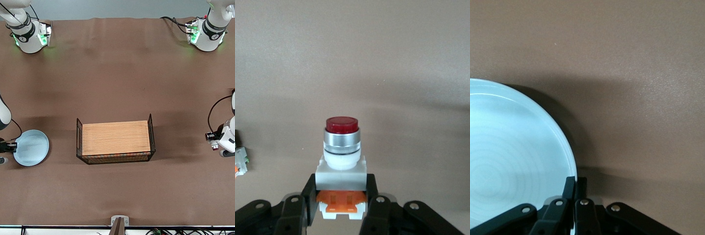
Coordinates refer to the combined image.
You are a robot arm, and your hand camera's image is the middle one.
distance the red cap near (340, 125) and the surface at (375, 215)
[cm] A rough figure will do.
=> About 6 cm
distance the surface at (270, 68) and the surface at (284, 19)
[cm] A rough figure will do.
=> About 6 cm
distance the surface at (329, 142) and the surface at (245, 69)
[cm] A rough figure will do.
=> About 18 cm
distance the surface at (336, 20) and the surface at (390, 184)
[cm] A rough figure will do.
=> About 24 cm
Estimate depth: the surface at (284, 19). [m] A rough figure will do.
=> About 0.23 m
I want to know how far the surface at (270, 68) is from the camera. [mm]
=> About 245 mm
